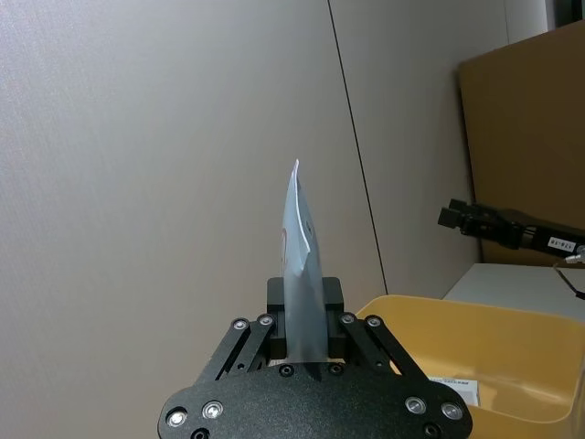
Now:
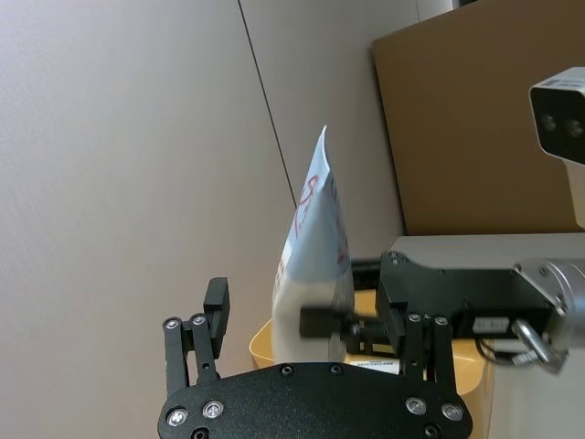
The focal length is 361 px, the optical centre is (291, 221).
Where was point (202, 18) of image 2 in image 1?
[300, 42]
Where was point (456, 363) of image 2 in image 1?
[536, 398]
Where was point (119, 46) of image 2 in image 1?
[231, 66]
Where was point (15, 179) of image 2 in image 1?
[145, 174]
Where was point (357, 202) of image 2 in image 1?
[433, 223]
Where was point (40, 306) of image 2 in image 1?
[153, 283]
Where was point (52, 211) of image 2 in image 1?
[169, 203]
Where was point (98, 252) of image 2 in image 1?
[200, 243]
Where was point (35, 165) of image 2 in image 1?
[160, 163]
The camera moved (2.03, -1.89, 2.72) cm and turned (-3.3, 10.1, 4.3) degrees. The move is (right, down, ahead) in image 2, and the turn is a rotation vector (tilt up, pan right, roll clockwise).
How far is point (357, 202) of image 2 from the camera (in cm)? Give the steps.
In image 1: (433, 223)
Lens distortion: small
Without the rotation = (433, 223) rotated by (3.3, -10.1, -4.3) degrees = (363, 195)
Parallax in y = 195 - 202 = -7 px, too small to triangulate
Estimated depth ≈ 80.3 cm
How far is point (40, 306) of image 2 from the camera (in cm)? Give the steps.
In image 1: (153, 283)
Lens distortion: small
Without the rotation = (153, 283) rotated by (3.3, -10.1, -4.3) degrees = (81, 280)
Parallax in x = 81 - 40 = 41 px
Pixels from centre = 81 - 291 = -210 px
Depth = (focal length · move right - pixels from centre · move ahead) / parallax = (361 · 2.03 - (-210) · 2.72) / 41 = (732.83 - (-571.2)) / 41 = 1304.03 / 41 = 31.8 cm
